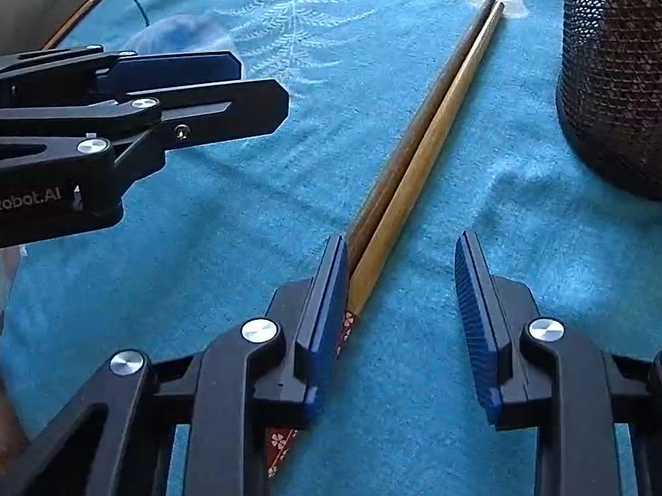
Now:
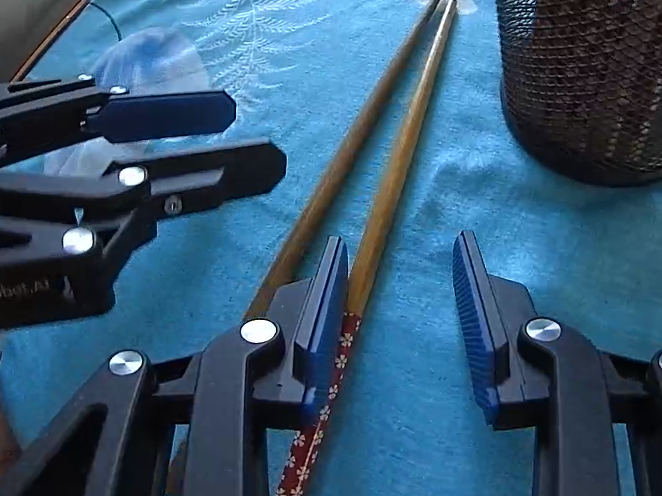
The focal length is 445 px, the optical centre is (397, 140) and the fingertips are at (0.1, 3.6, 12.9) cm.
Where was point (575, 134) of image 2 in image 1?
[639, 149]
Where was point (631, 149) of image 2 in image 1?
out of view
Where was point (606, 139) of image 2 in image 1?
out of view
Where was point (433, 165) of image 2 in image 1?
[489, 172]
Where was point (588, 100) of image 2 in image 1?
[652, 116]
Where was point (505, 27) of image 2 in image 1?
[571, 34]
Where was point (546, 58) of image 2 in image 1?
[612, 71]
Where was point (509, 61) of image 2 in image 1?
[574, 70]
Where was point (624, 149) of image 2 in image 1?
out of view
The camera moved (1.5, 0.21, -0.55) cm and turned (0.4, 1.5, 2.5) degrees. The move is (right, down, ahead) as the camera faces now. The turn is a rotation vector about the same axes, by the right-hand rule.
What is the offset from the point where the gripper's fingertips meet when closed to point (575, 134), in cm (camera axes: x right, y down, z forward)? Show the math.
Same point in image 1: (639, 149)
Lens distortion: too large to triangulate
Depth ≈ 12.3 cm
Right of the camera ≈ 5.2 cm
Down from the camera ≈ -0.2 cm
From the fingertips = (right, down, depth) - fingertips = (5.2, -0.2, 12.3) - (0.1, 3.6, 12.9) = (5.1, -3.8, -0.6) cm
Would the fingertips close on that exact spot? no
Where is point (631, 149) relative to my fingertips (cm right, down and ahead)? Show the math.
Same point in image 1: out of view, so can't triangulate
Depth ≈ 11.7 cm
Right of the camera ≈ 6.8 cm
Down from the camera ≈ 0.3 cm
From the fingertips = (right, down, depth) - fingertips = (6.8, 0.3, 11.7) - (0.1, 3.6, 12.9) = (6.7, -3.3, -1.2) cm
Would the fingertips close on that exact spot? no
